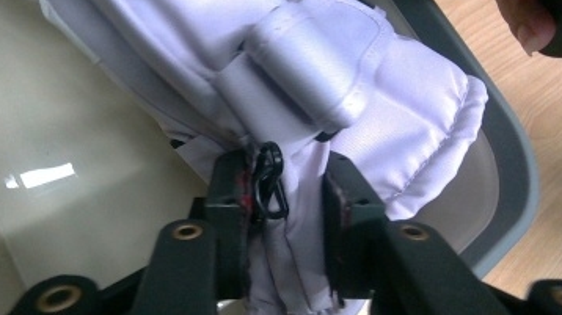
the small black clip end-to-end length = 1.9 cm.
